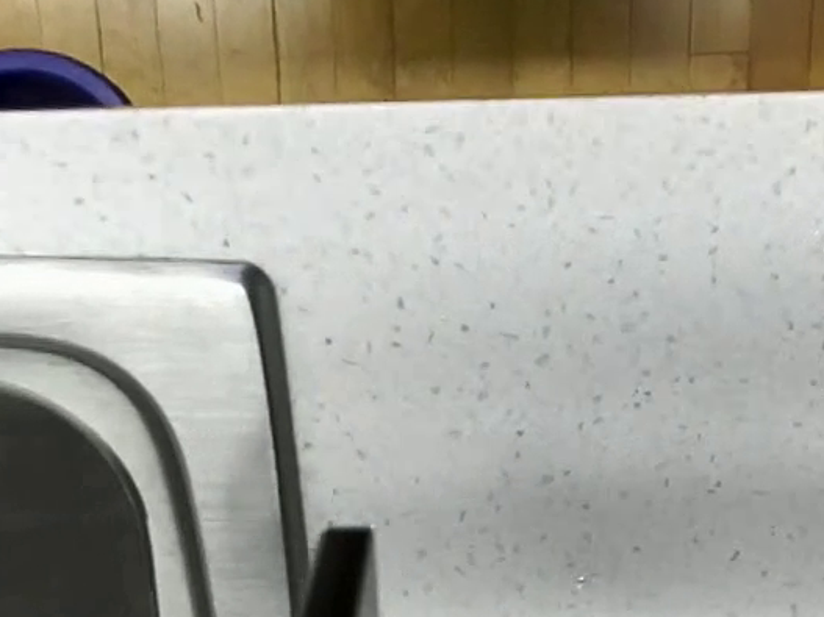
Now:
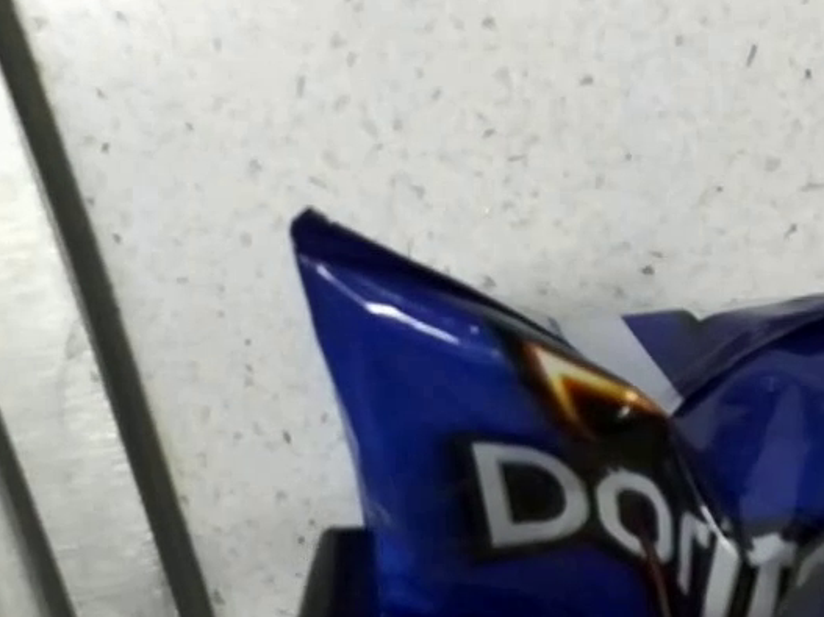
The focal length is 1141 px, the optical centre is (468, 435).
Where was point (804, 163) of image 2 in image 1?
out of view
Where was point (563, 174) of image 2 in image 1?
[609, 596]
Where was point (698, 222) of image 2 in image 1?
out of view
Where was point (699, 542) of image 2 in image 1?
out of view
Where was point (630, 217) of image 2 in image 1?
out of view
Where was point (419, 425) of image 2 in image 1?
out of view
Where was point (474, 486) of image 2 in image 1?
out of view
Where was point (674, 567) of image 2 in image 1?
out of view
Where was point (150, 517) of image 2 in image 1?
out of view
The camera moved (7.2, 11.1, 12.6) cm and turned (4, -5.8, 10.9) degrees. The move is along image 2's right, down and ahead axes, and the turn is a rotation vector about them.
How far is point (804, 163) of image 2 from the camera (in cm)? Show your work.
In image 1: out of view, so can't triangulate
Depth ≈ 21.3 cm
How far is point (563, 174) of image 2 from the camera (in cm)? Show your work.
In image 1: (609, 596)
Lens distortion: small
Corrected for the turn = (609, 596) rotated by (-4, 5.8, -10.9) degrees = (767, 640)
Disparity in y = 640 - 174 = 466 px
Pixels from centre = 640 - 435 = 205 px
Depth = (focal length × move down - pixels from centre × move ahead) / disparity = (1141 × 11.1 - 205 × 12.6) / 466 = (12665.1 - 2583) / 466 = 10082.1 / 466 = 21.6 cm
